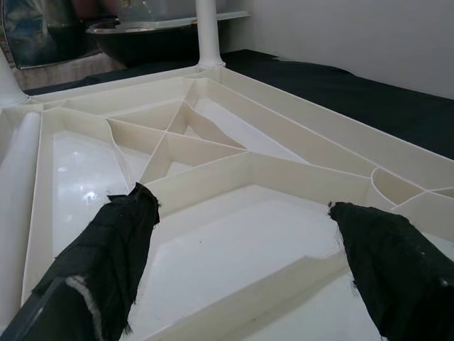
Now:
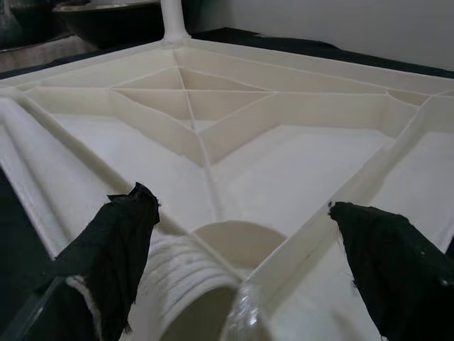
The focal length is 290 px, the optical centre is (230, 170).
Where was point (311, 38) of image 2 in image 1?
[329, 65]
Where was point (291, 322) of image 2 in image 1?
out of view
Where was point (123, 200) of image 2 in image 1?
on the gripper
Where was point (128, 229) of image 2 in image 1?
on the gripper
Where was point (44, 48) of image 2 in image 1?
[75, 64]
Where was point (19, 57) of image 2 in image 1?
[52, 72]
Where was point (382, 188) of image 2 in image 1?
hidden
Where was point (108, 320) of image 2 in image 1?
on the gripper
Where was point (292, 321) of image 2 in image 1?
out of view
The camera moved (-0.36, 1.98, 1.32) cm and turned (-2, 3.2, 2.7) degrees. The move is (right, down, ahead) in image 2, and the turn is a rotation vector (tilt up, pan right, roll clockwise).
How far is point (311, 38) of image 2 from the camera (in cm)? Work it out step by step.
Match in image 1: (329, 65)
Lens distortion: small
Corrected for the turn = (329, 65) rotated by (2, -3.2, -2.7) degrees = (307, 51)
Disparity in y = 51 - 38 = 13 px
Pixels from centre = 51 - 170 = -119 px
Depth = (focal length * move down - pixels from centre * move ahead) / disparity = (290 * 1.98 - (-119) * 1.32) / 13 = (574.2 - (-157.08)) / 13 = 731.28 / 13 = 56.3 cm
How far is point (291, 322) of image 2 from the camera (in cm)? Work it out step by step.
Match in image 1: out of view, so can't triangulate
Depth by eye ≈ 12.4 cm
